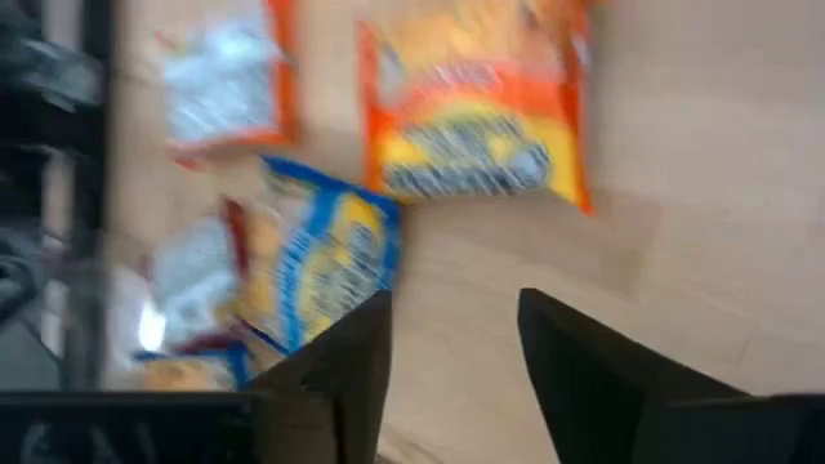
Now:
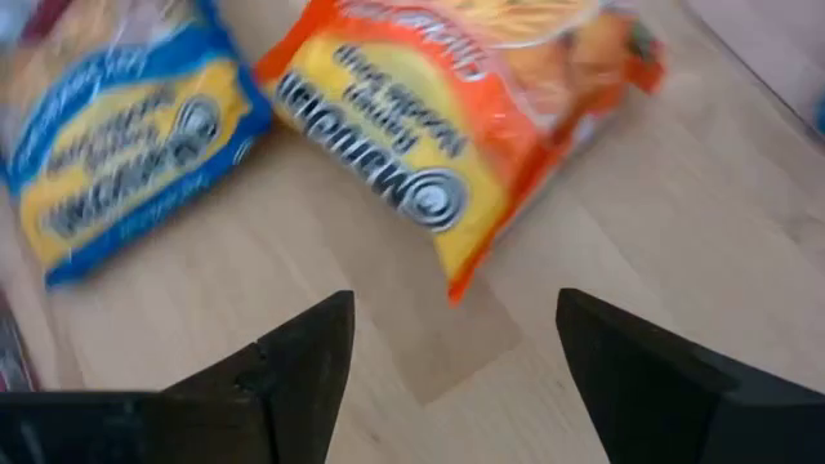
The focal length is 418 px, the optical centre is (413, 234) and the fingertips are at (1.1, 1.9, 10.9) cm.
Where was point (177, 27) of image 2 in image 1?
[311, 198]
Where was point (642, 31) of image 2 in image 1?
out of view
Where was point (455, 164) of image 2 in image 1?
[523, 138]
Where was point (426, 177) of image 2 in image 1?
[513, 159]
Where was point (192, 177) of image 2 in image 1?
[383, 275]
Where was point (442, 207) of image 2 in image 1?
[537, 167]
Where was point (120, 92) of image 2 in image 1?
[307, 259]
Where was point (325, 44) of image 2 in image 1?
[393, 138]
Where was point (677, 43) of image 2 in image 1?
out of view
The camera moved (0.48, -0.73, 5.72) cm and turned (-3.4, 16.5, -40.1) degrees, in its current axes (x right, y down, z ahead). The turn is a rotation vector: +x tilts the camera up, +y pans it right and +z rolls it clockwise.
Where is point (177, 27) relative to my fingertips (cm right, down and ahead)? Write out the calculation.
In image 1: (311, 198)
Lens distortion: small
Corrected for the turn = (311, 198) rotated by (3.4, -16.5, 40.1) degrees = (243, 62)
Parallax in x = 243 - 177 = 66 px
Pixels from centre = 243 - 413 = -170 px
Depth = (focal length × move right - pixels from centre × move ahead) / parallax = (418 × 0.48 - (-170) × 5.72) / 66 = (200.64 - (-972.4)) / 66 = 1173.04 / 66 = 17.8 cm
Right of the camera ≈ -10.3 cm
Down from the camera ≈ -9.0 cm
Offset = (right, down, depth) - fingertips = (-10.3, -9.0, 17.8) - (1.1, 1.9, 10.9) = (-11.4, -10.9, 6.9) cm
Between the fingers? no
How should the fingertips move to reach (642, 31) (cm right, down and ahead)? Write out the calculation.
In image 1: out of view, so can't triangulate
Estimated depth ≈ 13.6 cm
Right of the camera = (x - centre x) × depth / focal length = (642 - 413) × 13.6 / 418 = 7.5 cm
Down from the camera = (y - centre y) × depth / focal length = (31 - 234) × 13.6 / 418 = -6.6 cm
Offset = (right, down, depth) - fingertips = (7.5, -6.6, 13.6) - (1.1, 1.9, 10.9) = (6.4, -8.5, 2.7) cm
Between the fingers? no
